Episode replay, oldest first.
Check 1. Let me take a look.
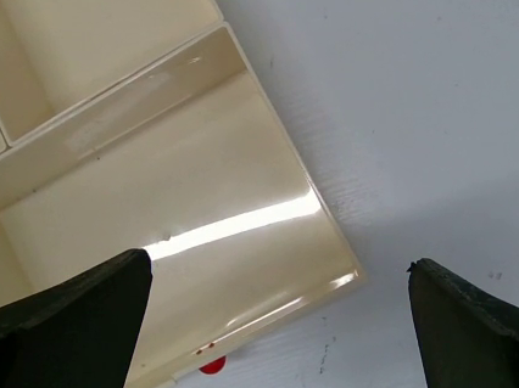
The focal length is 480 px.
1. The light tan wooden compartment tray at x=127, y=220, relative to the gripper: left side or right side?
Left, that's it.
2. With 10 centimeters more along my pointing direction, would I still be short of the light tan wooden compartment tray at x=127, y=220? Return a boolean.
true
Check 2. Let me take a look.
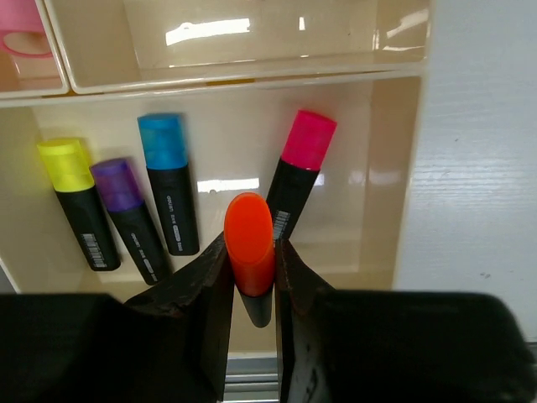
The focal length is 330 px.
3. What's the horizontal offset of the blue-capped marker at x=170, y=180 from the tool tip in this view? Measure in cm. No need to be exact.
Maybe 6 centimeters left.
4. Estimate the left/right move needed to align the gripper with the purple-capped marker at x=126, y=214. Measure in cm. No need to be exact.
Roughly 9 centimeters left.
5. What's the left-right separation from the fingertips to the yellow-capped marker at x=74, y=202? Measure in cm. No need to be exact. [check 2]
13 centimeters left.
